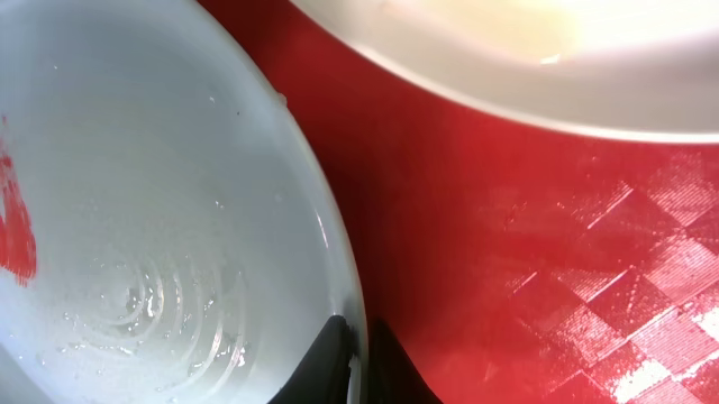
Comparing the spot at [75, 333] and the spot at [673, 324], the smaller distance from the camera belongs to the spot at [673, 324].
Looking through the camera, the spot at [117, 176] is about 10.8 cm away.
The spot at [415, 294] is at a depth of 9.2 cm.
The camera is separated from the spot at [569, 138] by 7.5 cm.
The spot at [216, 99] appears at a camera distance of 9.5 cm.
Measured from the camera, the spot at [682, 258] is 7.5 cm away.
